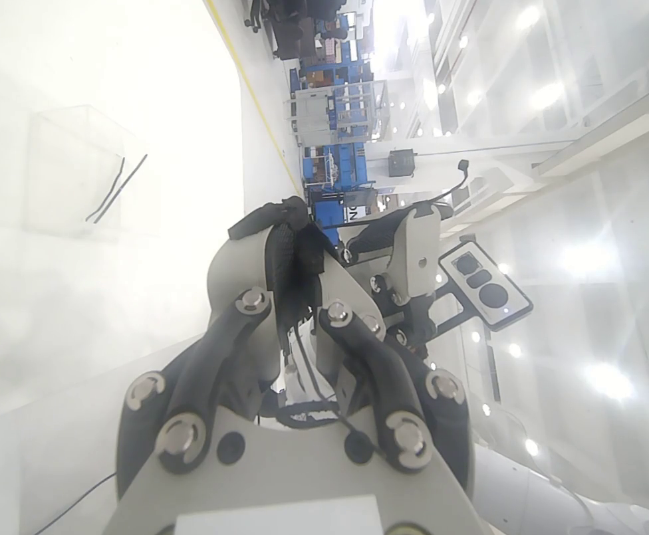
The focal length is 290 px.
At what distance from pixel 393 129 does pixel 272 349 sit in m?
6.65

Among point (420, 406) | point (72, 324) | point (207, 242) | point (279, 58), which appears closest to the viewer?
point (420, 406)

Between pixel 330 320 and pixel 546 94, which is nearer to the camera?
pixel 330 320

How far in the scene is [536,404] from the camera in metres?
5.12

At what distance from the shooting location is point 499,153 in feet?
16.85

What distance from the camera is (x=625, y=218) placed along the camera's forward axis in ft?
13.24

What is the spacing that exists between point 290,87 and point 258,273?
5751 mm

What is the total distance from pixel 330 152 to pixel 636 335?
16.253ft

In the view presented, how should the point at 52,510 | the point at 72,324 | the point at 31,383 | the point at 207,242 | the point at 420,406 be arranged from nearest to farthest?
the point at 420,406 → the point at 31,383 → the point at 72,324 → the point at 207,242 → the point at 52,510

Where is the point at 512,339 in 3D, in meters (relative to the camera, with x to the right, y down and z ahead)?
(3.179, 1.176, 5.525)

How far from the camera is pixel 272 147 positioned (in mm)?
3664

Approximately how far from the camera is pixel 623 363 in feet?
13.37

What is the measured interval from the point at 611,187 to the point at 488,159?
1.65 m

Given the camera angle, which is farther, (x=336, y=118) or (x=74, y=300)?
(x=336, y=118)

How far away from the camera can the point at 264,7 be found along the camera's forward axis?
2.92 metres

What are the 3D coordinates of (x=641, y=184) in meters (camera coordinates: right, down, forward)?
(3.878, -1.061, 3.880)

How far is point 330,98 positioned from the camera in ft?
16.27

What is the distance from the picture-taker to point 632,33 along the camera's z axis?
11.249ft

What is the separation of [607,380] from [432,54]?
19.308 ft

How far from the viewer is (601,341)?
4.29 m

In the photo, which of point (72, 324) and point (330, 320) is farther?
point (72, 324)

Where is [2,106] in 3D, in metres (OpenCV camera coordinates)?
(-0.222, -0.110, 0.176)

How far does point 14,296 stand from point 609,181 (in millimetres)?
5814
